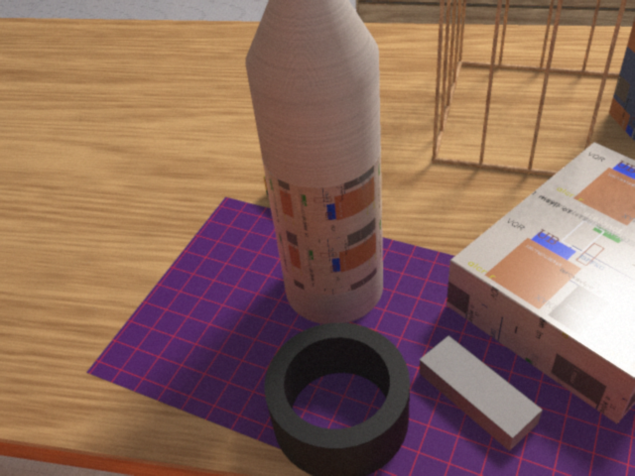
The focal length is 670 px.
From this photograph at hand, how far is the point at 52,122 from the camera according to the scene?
83.0cm

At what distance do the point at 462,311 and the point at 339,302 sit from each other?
0.105 meters

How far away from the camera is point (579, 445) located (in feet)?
1.566

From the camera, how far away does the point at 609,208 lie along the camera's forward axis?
56.0 cm

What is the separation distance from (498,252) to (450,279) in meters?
0.044

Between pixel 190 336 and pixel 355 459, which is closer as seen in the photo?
pixel 355 459

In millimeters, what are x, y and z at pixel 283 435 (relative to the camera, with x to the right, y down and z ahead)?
(-24, 137, 462)

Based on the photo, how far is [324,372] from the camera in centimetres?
53.3

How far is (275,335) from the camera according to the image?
22.38 inches

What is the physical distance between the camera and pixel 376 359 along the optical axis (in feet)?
1.635

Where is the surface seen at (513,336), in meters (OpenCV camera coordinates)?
(0.154, 0.078, 0.525)

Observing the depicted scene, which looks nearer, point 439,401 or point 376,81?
point 376,81

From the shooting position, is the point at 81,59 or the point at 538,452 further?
the point at 81,59

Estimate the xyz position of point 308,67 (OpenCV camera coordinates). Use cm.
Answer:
(-0.6, -10.3, 40.3)

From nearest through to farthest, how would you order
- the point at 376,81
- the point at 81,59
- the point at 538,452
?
the point at 376,81, the point at 538,452, the point at 81,59

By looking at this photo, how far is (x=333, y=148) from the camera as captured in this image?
0.440 meters

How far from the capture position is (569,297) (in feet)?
1.636

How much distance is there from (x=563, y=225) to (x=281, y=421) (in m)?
0.282

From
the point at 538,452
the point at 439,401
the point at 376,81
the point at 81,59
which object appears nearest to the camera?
the point at 376,81

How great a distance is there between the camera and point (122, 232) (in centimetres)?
67.7

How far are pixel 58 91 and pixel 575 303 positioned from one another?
702mm

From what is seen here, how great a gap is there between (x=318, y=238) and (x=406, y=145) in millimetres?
280

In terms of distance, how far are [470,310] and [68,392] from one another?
1.104 ft
